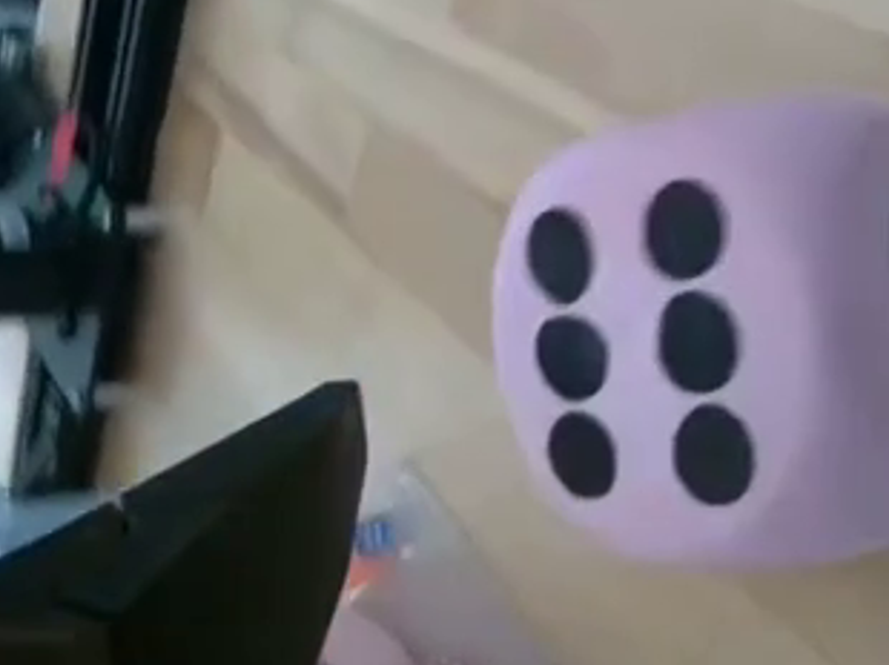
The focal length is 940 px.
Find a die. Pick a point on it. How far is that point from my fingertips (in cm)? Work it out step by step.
Where the fingertips would meet: pixel (667, 424), depth ≈ 10.9 cm
Die: pixel (747, 293), depth ≈ 15.2 cm
Forward = object depth - fingertip depth = 15.2 - 10.9 = 4.3 cm
Right of the fingertips ≈ 1.7 cm
Down from the fingertips ≈ -1.4 cm
Total distance = √(forward² + right² + down²) = √(4.3² + 1.7² + (-1.4)²) = 4.8 cm
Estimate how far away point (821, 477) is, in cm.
14.8
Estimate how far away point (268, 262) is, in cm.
41.1
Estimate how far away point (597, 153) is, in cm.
17.4
